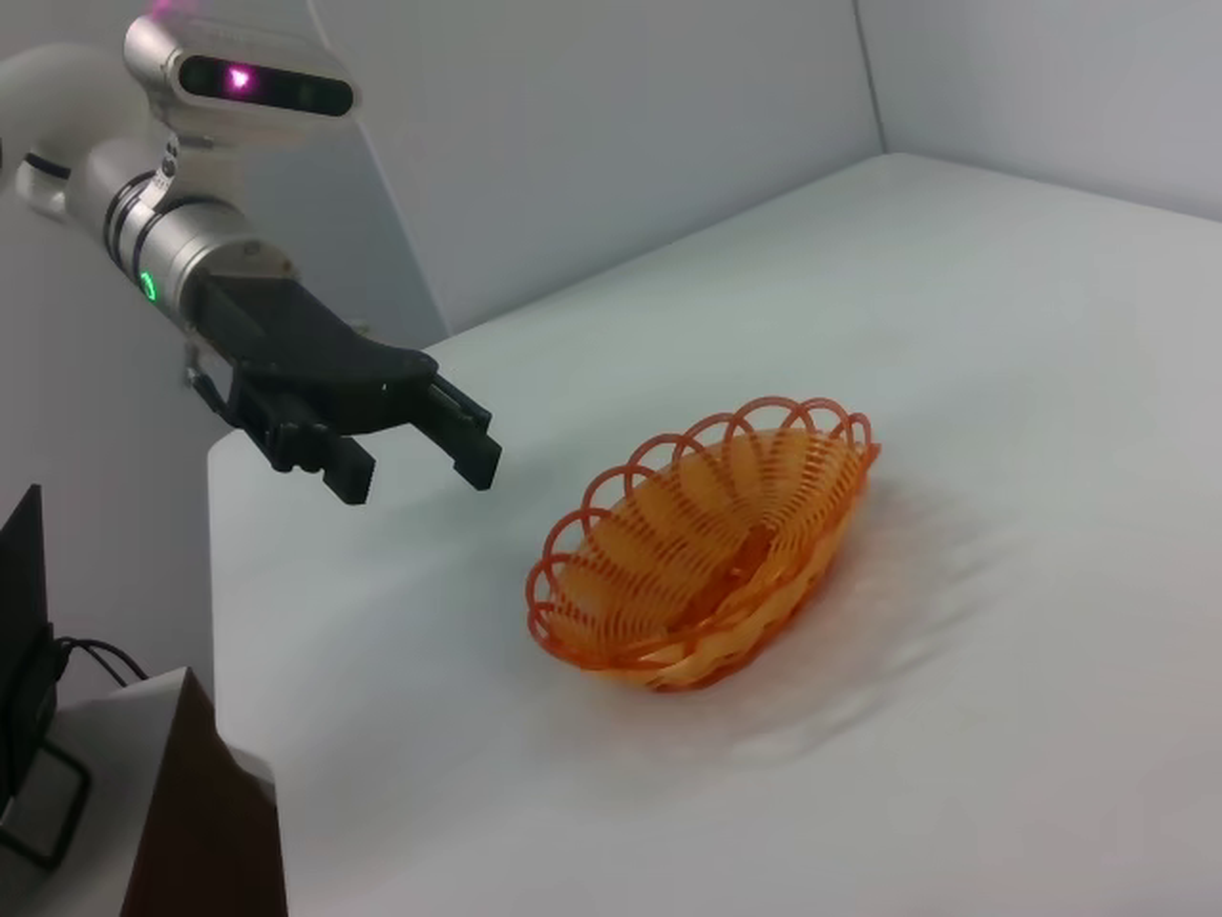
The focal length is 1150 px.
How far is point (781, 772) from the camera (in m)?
0.40
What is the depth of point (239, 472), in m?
0.81
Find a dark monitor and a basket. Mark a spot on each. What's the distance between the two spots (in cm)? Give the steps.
Dark monitor: pixel (27, 644), depth ≈ 87.6 cm
Basket: pixel (663, 587), depth ≈ 51.0 cm
Gap in the image plane ≈ 47.2 cm
Depth gap = 87.6 − 51.0 = 36.6 cm
Total distance = √(gap in the image plane² + depth gap²) = √(47.2² + 36.6²) = 59.7 cm
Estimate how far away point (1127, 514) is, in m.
0.46
